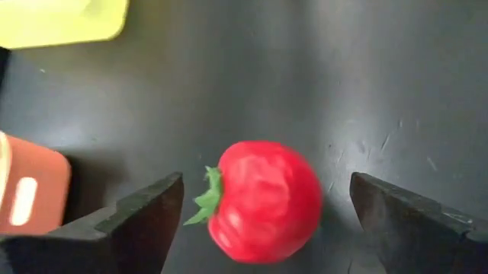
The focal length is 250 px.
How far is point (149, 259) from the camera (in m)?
0.08
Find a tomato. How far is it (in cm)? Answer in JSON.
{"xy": [260, 202], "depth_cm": 11.6}
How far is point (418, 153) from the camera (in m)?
0.16
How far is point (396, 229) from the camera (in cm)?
7.7
